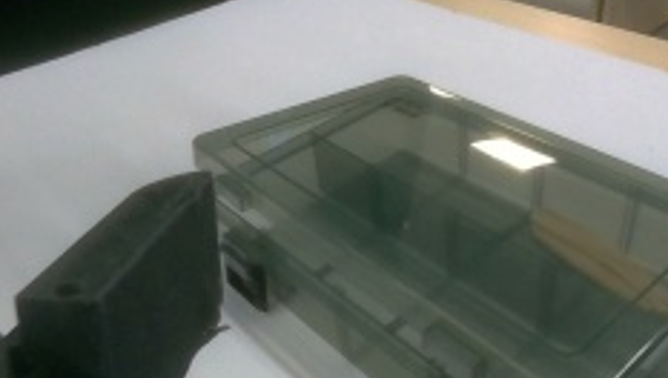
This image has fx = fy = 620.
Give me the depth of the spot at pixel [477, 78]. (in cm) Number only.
43.3
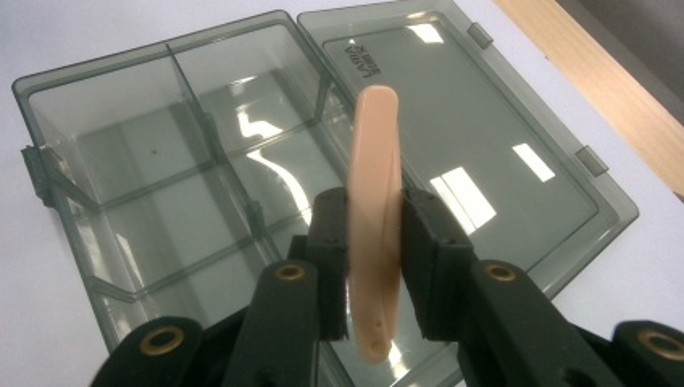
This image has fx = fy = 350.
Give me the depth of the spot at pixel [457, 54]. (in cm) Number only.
25.5
